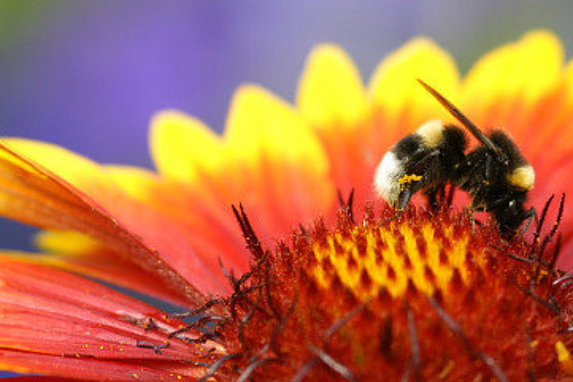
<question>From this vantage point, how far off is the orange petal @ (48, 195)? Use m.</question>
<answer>~0.145 m</answer>
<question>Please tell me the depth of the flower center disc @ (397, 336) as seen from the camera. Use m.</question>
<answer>~0.133 m</answer>
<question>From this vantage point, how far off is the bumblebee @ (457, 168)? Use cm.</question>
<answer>~15.4 cm</answer>
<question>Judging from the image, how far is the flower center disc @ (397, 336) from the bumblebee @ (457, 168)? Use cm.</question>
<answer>~2.5 cm</answer>
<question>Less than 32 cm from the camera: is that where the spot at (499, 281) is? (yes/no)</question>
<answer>Yes</answer>
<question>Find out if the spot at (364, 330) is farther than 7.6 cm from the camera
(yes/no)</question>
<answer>Yes</answer>
